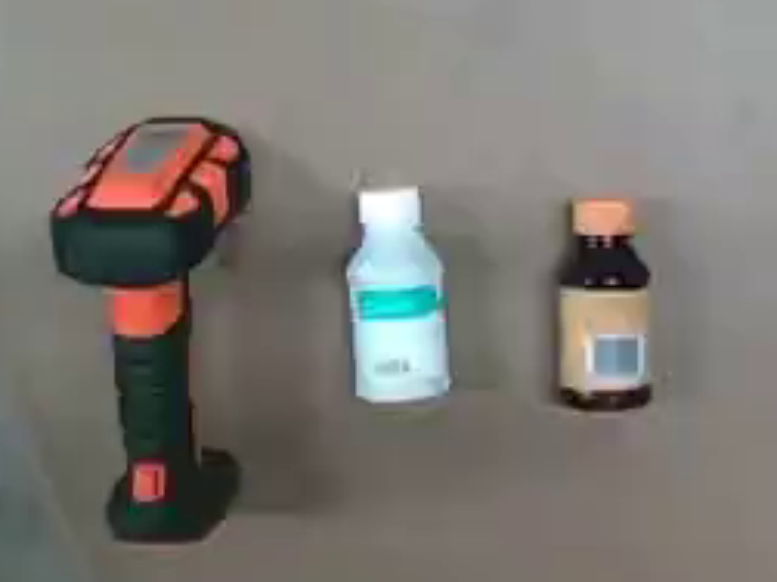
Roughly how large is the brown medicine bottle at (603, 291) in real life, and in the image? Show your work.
Actual size ≈ 9.8 cm
Edges: (601, 199), (607, 409)
Size in pixels = sqrt((607 - 601)^2 + (409 - 199)^2) = 210 px
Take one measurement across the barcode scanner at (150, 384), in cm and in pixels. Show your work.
Actual size ≈ 19.4 cm
Edges: (150, 122), (150, 540)
Size in pixels = 540 - 122 = 418 px
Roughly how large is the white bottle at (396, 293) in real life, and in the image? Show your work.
Actual size ≈ 9.8 cm
Edges: (390, 191), (404, 401)
Size in pixels = sqrt((404 - 390)^2 + (401 - 191)^2) = 210 px
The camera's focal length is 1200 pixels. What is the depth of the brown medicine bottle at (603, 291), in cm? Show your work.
Depth = focal length * actual size / size in pixels = 1200 * 9.8 / 210 = 56.0 cm
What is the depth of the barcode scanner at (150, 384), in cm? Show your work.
Depth = focal length * actual size / size in pixels = 1200 * 19.4 / 418 = 55.7 cm
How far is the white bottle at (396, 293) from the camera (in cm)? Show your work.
Depth = focal length * actual size / size in pixels = 1200 * 9.8 / 210 = 56.0 cm
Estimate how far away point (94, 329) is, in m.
0.61
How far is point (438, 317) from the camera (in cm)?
56.7
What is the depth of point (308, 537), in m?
0.62
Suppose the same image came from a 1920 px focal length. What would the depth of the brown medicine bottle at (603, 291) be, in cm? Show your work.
Depth = focal length * actual size / size in pixels = 1920 * 9.8 / 210 = 89.6 cm
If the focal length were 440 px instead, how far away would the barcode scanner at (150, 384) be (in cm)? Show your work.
Depth = focal length * actual size / size in pixels = 440 * 19.4 / 418 = 20.4 cm
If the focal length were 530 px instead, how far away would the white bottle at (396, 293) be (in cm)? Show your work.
Depth = focal length * actual size / size in pixels = 530 * 9.8 / 210 = 24.7 cm
